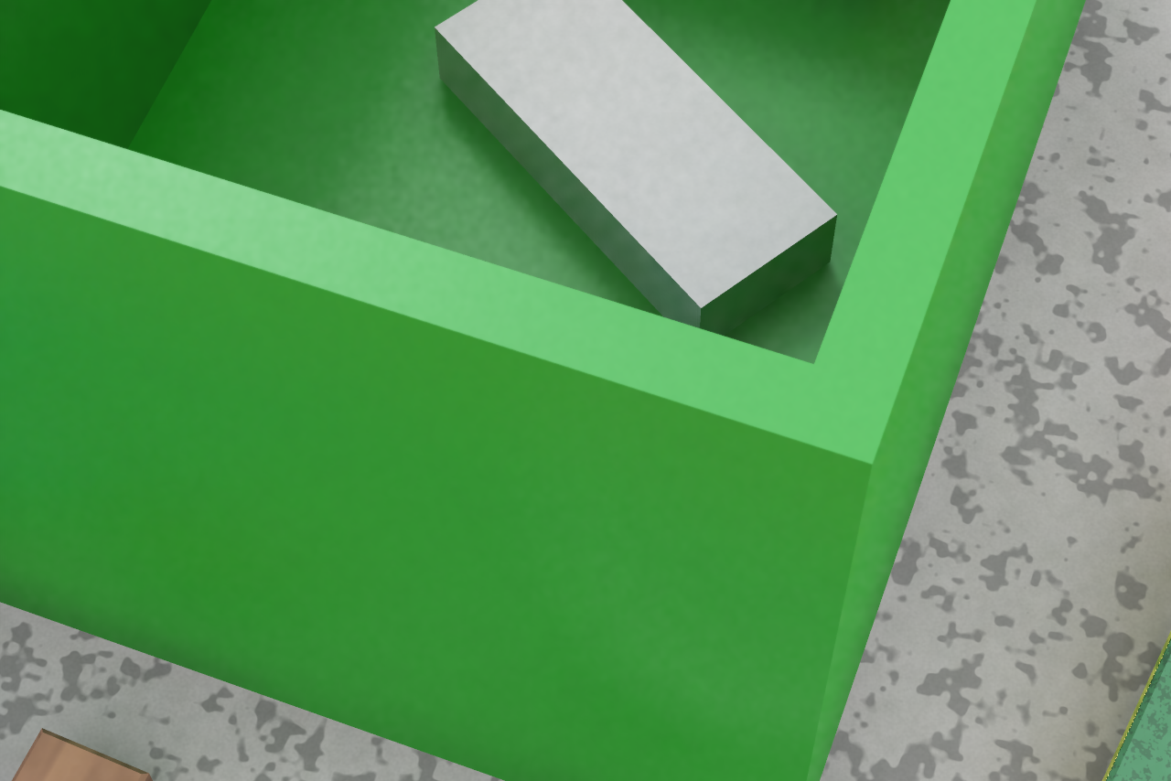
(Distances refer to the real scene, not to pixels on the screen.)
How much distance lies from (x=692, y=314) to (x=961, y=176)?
172 millimetres

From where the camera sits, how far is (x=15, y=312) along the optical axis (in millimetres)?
358

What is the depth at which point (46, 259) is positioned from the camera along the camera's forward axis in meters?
0.34

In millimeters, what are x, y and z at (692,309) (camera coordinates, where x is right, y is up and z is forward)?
(22, 17, 492)

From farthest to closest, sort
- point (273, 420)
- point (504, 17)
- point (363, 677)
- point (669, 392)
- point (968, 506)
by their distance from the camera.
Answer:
point (504, 17), point (968, 506), point (363, 677), point (273, 420), point (669, 392)

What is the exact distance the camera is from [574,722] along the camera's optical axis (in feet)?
1.38

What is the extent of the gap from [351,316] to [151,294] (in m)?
0.03

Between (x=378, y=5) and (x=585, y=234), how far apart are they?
79 mm

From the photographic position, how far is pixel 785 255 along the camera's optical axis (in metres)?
0.50

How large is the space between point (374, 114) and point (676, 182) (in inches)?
2.98

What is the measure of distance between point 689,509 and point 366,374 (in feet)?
0.16

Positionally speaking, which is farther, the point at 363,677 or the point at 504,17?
the point at 504,17

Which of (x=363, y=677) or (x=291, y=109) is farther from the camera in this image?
(x=291, y=109)

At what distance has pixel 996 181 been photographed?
1.300ft

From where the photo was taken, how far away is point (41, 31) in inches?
18.58

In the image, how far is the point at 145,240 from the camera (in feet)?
1.06

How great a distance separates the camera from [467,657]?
41.2 centimetres

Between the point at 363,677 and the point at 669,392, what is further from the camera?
the point at 363,677

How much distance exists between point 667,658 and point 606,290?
146mm

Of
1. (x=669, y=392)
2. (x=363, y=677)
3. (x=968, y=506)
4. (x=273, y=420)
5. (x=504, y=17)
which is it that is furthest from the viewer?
(x=504, y=17)

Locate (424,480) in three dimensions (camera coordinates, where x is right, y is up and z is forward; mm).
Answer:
(-24, -13, 357)

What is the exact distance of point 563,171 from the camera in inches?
20.03

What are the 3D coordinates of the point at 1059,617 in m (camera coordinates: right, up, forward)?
(0.095, -0.045, 0.477)
